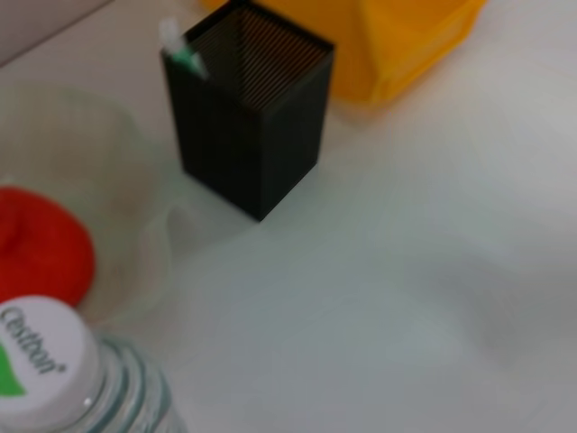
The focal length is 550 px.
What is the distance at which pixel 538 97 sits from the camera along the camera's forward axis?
1.455 ft

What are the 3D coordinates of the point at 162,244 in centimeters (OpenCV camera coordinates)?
(-7.5, 1.6, 34.4)

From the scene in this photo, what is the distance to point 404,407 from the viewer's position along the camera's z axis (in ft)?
0.99

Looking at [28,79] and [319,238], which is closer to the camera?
[319,238]

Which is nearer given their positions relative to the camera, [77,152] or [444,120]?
[77,152]

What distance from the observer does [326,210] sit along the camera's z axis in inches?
14.50

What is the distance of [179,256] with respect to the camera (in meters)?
0.34

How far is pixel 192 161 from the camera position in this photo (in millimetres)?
360

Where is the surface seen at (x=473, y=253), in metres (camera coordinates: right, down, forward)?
(0.124, 0.022, 0.359)

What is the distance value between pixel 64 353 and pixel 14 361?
0.039ft

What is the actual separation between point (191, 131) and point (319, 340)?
0.15 m

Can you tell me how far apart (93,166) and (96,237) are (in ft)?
0.16

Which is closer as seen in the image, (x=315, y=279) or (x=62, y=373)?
(x=62, y=373)

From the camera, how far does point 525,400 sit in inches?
12.20

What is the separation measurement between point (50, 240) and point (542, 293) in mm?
293

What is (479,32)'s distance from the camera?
0.48 metres

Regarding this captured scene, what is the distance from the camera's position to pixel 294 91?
295 millimetres

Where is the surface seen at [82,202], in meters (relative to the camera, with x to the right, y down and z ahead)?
(-0.129, -0.010, 0.356)

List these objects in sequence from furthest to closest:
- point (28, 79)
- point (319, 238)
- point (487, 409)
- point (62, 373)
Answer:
point (28, 79) > point (319, 238) > point (487, 409) > point (62, 373)

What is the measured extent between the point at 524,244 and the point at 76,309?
0.28 m

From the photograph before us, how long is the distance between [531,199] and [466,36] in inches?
5.70

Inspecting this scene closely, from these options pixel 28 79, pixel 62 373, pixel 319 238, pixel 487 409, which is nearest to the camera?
pixel 62 373

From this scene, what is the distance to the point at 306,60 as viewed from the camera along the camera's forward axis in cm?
32.4
